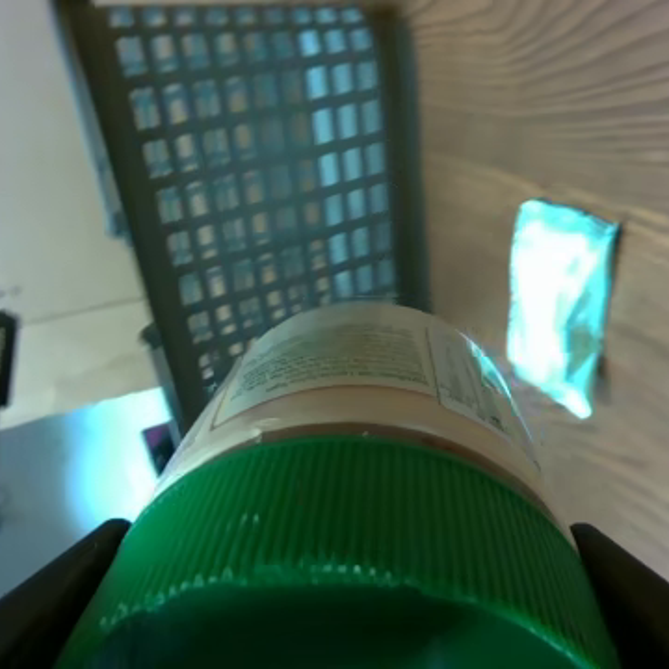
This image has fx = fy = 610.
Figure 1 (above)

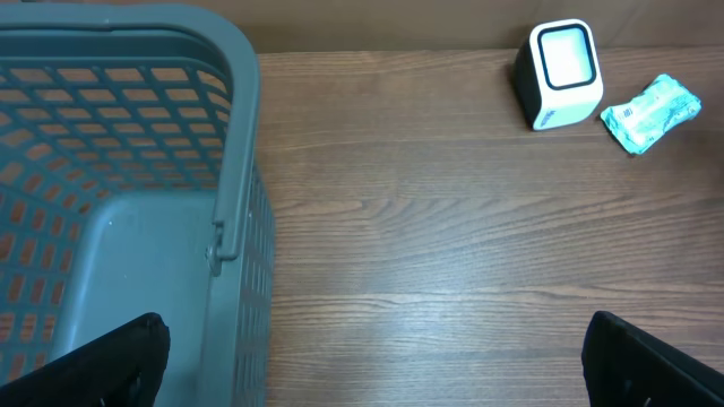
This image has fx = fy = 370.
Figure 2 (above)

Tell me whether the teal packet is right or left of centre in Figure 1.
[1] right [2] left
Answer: 1
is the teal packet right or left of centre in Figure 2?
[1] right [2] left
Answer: 1
